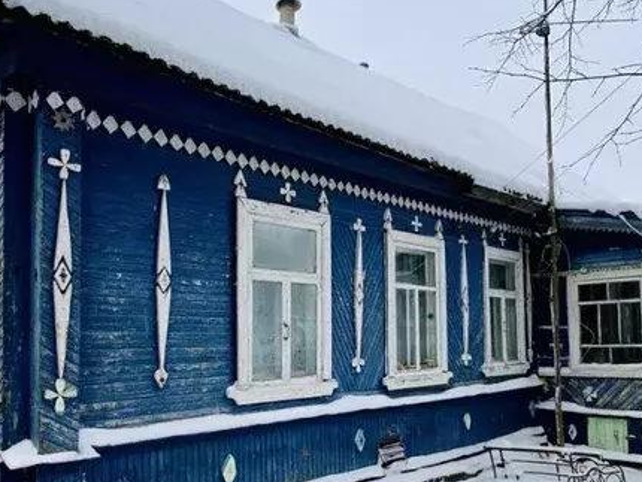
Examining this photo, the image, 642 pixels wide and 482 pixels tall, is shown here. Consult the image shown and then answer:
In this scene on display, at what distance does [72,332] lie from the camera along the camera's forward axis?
16.6ft

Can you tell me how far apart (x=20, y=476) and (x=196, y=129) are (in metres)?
3.41

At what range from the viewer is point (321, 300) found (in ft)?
23.6

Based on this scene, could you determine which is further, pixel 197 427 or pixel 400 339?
pixel 400 339

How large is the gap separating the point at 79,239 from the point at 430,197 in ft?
16.9

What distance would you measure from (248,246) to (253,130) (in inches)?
46.7

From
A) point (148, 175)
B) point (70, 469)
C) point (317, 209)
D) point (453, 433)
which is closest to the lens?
point (70, 469)

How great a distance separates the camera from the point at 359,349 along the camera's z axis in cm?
754

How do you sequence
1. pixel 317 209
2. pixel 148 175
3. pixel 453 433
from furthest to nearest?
pixel 453 433 > pixel 317 209 > pixel 148 175

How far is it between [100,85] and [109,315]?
76.5 inches

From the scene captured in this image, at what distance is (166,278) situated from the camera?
578 cm

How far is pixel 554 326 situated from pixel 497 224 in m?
1.87

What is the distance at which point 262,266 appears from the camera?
675cm

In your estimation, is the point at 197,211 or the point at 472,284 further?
the point at 472,284

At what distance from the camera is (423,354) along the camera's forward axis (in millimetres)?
8635

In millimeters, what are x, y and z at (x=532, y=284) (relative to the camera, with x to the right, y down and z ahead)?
(3696, 785, 10791)

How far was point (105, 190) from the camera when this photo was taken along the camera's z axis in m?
5.58

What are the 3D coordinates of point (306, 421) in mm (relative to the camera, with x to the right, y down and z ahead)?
(-143, 2002, 6738)

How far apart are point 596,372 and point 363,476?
15.5ft

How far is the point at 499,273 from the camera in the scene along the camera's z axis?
1034 cm

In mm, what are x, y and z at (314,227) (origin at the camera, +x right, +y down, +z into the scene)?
(-61, -125, 7265)

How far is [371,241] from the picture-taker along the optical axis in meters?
8.05

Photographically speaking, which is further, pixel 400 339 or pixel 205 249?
pixel 400 339
